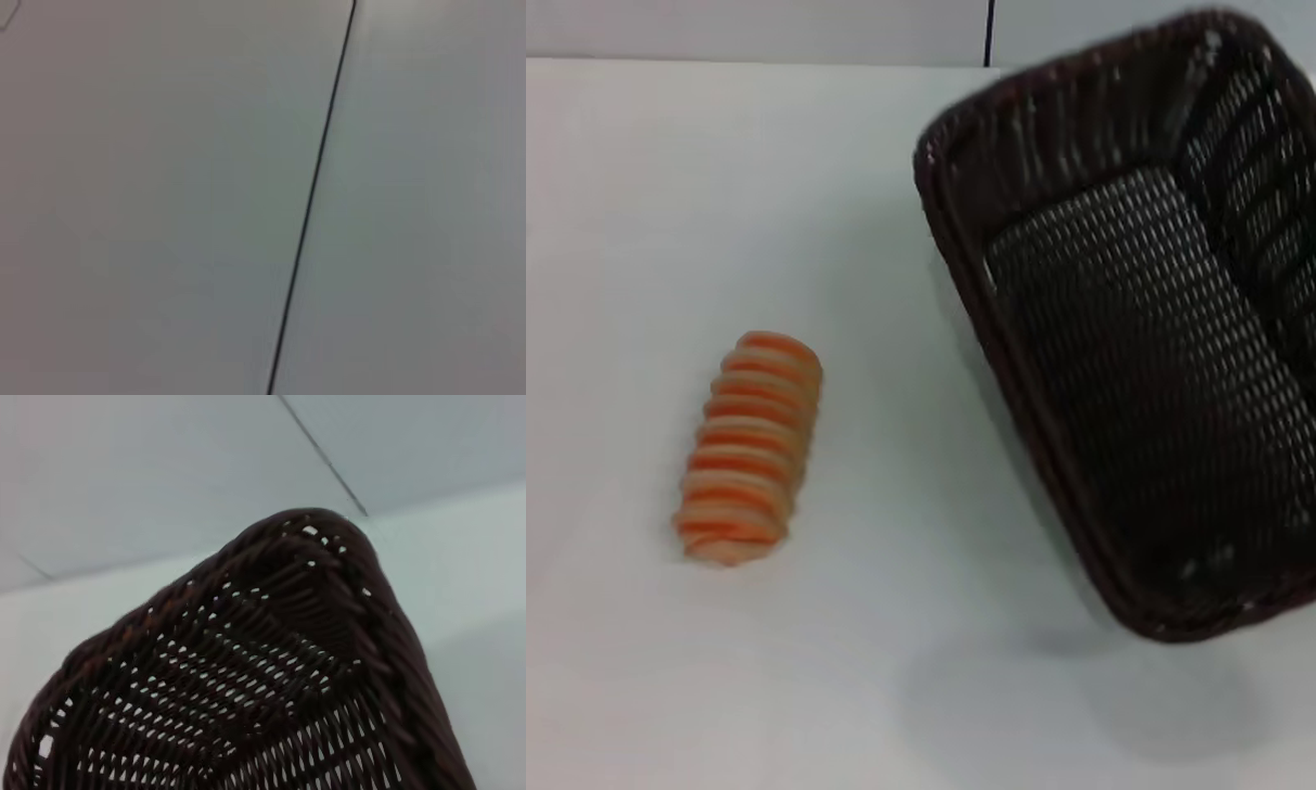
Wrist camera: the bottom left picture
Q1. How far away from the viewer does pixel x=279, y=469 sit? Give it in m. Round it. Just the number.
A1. 0.48

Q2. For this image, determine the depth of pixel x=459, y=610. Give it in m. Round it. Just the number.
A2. 0.39

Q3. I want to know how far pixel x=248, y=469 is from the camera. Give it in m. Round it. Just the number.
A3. 0.49

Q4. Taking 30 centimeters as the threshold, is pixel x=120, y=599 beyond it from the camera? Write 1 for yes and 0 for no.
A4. 1

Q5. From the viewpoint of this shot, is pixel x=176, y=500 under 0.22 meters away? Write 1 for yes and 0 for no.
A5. 0

